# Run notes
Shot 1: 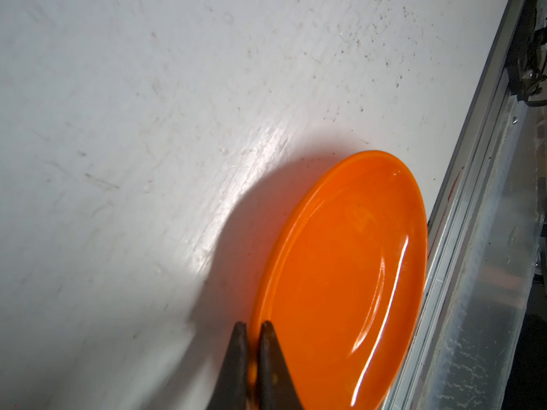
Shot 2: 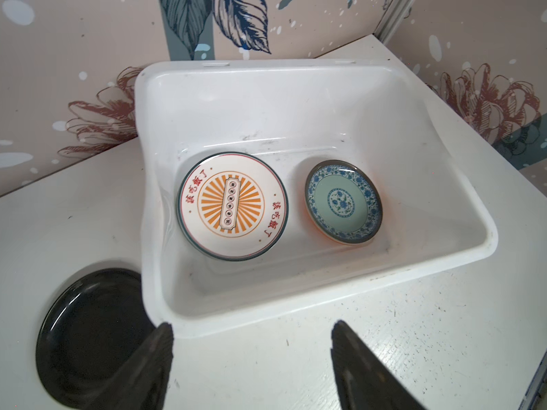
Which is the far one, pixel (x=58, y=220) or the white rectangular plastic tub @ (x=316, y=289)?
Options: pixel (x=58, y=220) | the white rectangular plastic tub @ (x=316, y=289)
pixel (x=58, y=220)
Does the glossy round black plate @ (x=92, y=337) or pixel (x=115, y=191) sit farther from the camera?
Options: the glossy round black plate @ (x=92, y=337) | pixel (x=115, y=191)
pixel (x=115, y=191)
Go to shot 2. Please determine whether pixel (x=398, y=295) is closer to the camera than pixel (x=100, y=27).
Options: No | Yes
No
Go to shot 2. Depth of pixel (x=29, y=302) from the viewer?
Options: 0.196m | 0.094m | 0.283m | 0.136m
0.283m
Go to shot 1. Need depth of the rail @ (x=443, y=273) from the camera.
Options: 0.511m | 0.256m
0.256m
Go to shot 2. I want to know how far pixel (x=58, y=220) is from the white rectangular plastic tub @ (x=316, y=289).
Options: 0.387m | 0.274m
0.387m
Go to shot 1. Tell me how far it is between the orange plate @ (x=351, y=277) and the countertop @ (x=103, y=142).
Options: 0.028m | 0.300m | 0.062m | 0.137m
0.137m
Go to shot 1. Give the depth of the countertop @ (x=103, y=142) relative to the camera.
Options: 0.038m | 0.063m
0.063m
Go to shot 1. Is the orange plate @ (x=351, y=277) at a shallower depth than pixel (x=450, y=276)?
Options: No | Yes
Yes
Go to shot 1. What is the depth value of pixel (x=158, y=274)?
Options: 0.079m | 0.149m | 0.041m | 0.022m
0.079m
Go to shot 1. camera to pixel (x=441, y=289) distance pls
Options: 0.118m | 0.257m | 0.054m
0.257m
